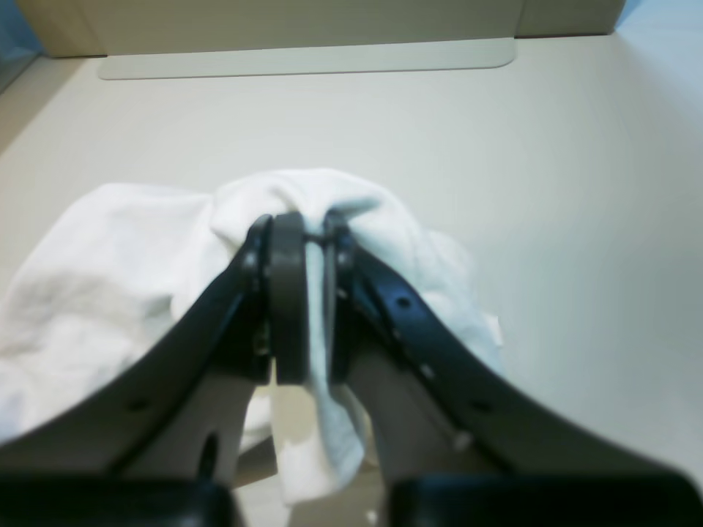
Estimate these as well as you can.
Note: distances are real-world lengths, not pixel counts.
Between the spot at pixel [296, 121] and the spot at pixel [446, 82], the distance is 17 centimeters.
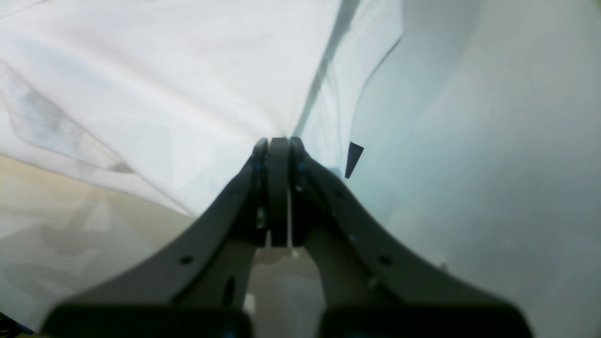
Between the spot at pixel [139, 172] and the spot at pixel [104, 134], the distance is 3 centimeters.
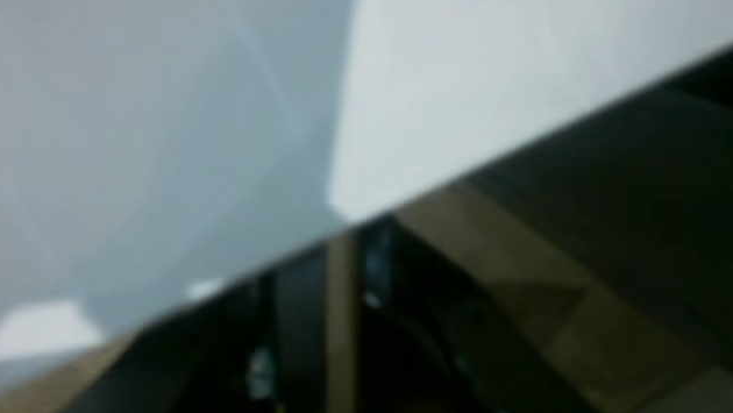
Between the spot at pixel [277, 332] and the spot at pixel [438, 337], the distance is 3 centimeters.
